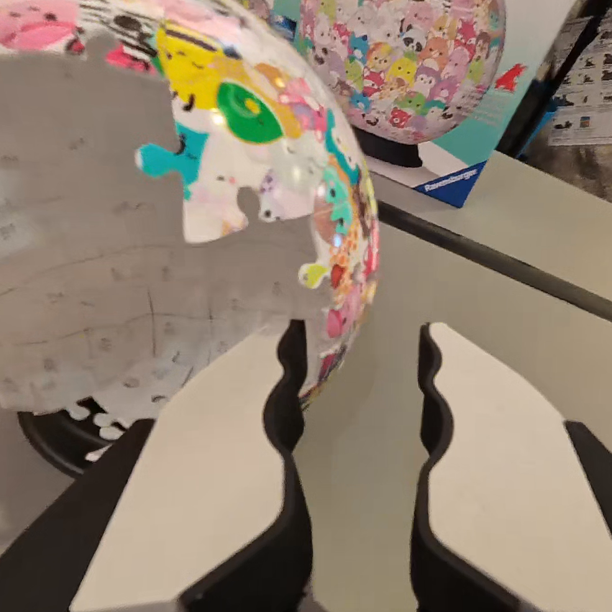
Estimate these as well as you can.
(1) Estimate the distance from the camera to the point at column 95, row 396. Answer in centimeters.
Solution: approximately 13.5 cm
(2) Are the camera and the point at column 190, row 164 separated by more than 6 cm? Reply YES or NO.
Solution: YES
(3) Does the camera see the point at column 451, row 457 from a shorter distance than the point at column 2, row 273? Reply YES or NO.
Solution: YES
